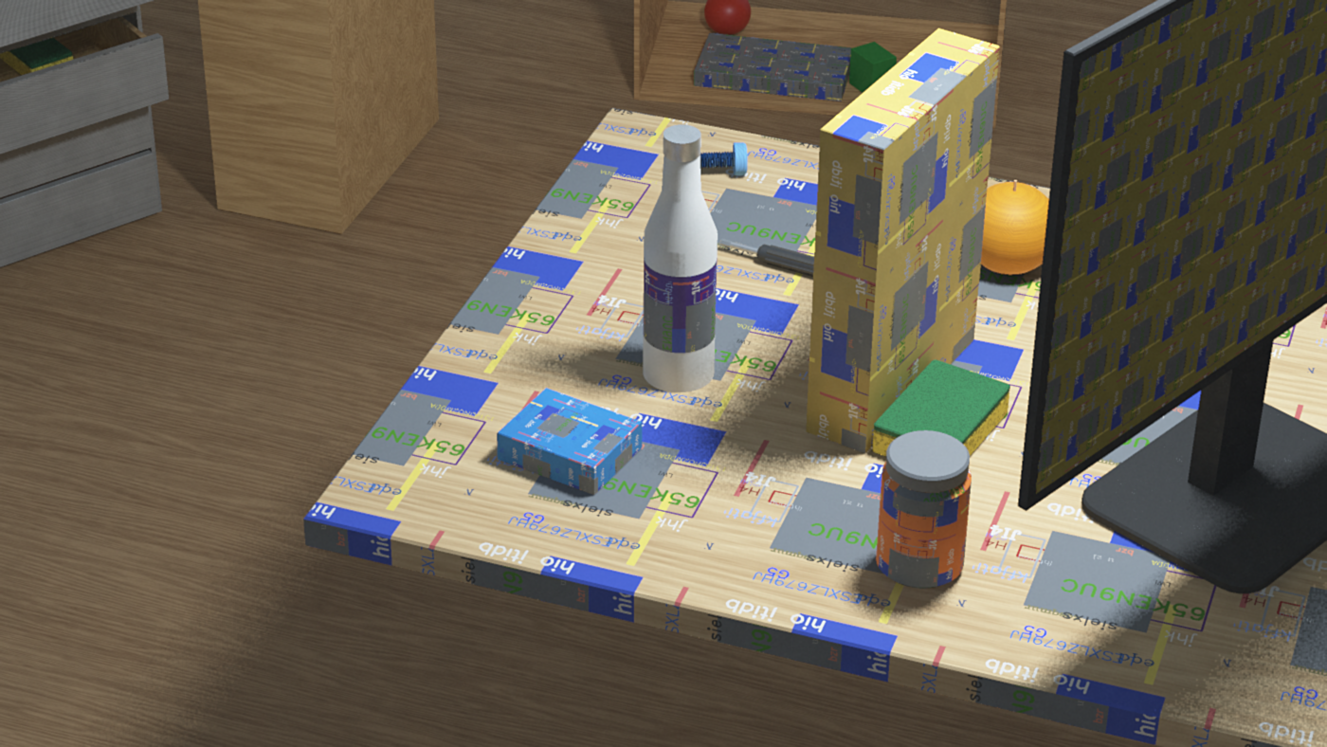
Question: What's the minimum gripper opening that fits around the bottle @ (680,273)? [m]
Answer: 0.06 m.

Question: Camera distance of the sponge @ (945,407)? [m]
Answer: 2.29 m.

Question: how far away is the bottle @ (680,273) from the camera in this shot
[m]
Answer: 2.29 m.

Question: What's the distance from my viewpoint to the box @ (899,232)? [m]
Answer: 2.20 m.

